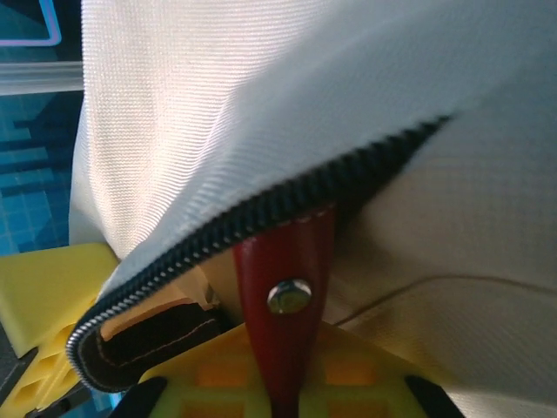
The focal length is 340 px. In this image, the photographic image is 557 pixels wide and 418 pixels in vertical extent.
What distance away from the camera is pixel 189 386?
0.201 ft

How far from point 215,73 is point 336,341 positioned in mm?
74

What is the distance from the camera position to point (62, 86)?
66.3 cm

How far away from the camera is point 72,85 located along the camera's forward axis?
2.201 feet

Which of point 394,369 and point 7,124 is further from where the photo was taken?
point 7,124

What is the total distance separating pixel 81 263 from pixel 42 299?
0.055ft

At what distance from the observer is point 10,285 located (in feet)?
0.352

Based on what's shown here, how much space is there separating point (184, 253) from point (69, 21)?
27.23 inches

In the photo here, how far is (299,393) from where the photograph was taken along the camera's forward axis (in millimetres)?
59

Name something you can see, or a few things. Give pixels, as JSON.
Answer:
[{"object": "dark zipper", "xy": [261, 209]}, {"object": "metal rivet", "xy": [290, 297]}, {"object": "red strip", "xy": [283, 279]}]

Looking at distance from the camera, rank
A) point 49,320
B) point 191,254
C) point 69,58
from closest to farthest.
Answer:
point 191,254, point 49,320, point 69,58

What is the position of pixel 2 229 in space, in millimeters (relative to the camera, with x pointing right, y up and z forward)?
(-503, -31, 611)

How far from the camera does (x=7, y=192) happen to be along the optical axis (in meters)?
0.622

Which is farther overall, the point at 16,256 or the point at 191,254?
the point at 16,256

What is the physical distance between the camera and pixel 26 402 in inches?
4.62

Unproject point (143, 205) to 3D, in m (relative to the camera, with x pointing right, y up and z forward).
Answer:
(-0.046, 0.002, 0.113)

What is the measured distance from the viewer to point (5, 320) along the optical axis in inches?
4.07

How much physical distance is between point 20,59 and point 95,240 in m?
0.699
